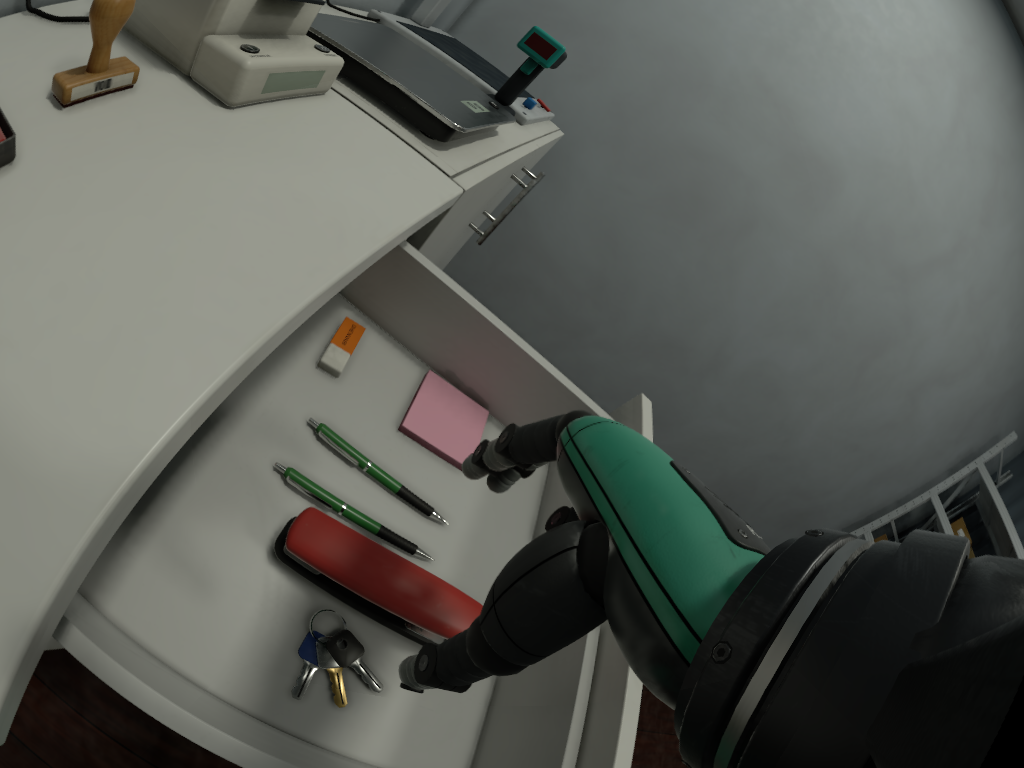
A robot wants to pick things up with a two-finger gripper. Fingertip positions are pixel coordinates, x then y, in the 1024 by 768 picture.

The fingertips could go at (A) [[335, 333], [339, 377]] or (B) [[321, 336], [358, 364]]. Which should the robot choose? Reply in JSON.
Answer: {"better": "B", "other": "finger_hits_object"}

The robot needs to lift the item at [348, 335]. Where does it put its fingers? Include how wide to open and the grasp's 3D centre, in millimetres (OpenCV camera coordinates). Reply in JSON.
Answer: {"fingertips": [[320, 336], [361, 361]], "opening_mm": 44, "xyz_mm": [-154, -31, 347]}

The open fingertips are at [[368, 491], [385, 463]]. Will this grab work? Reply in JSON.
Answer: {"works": true}

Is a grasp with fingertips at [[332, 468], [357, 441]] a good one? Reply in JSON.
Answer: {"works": true}

